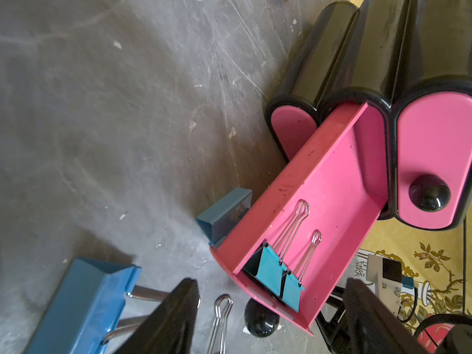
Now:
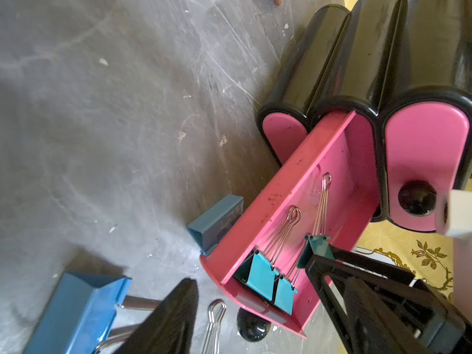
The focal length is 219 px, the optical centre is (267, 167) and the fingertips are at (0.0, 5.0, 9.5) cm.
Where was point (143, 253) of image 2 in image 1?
[153, 243]
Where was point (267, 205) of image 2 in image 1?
[278, 195]
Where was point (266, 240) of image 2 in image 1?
[275, 234]
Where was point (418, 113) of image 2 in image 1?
[433, 104]
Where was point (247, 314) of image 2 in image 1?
[256, 308]
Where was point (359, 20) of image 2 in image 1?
[368, 15]
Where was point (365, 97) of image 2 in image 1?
[378, 88]
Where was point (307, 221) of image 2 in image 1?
[315, 217]
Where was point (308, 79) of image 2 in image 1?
[317, 72]
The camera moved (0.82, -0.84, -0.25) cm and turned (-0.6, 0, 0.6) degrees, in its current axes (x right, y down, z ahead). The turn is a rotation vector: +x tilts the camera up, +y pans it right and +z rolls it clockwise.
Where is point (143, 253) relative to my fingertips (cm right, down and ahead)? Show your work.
In image 1: (153, 243)
Lens distortion: small
Corrected for the turn = (153, 243) rotated by (0.6, 0, -0.6) degrees = (154, 242)
Shift in x = 154 − 143 = 11 px
Pixels from centre = 154 − 267 = -113 px
Depth = (focal length × move right − pixels from centre × move ahead) / shift = (219 × 0.82 − (-113) × (-0.25)) / 11 = (179.58 − 28.25) / 11 = 151.33 / 11 = 13.8 cm
Right of the camera ≈ -7.9 cm
Down from the camera ≈ 5.1 cm
Offset = (right, down, depth) − fingertips = (-7.9, 5.1, 13.8) − (0.0, 5.0, 9.5) = (-7.9, 0.1, 4.3) cm
Between the fingers? no
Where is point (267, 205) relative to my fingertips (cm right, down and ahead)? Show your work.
In image 1: (278, 195)
Lens distortion: small
Corrected for the turn = (278, 195) rotated by (0.6, 0, -0.6) degrees = (278, 193)
Shift in y = 193 − 205 = -12 px
Pixels from centre = 193 − 167 = 26 px
Depth = (focal length × move down − pixels from centre × move ahead) / shift = (219 × (-0.84) − 26 × (-0.25)) / (-12) = (-183.96 − (-6.5)) / (-12) = -177.46 / (-12) = 14.8 cm
Right of the camera ≈ 0.0 cm
Down from the camera ≈ 2.4 cm
Offset = (right, down, depth) − fingertips = (0.0, 2.4, 14.8) − (0.0, 5.0, 9.5) = (0.0, -2.6, 5.3) cm
Between the fingers? no
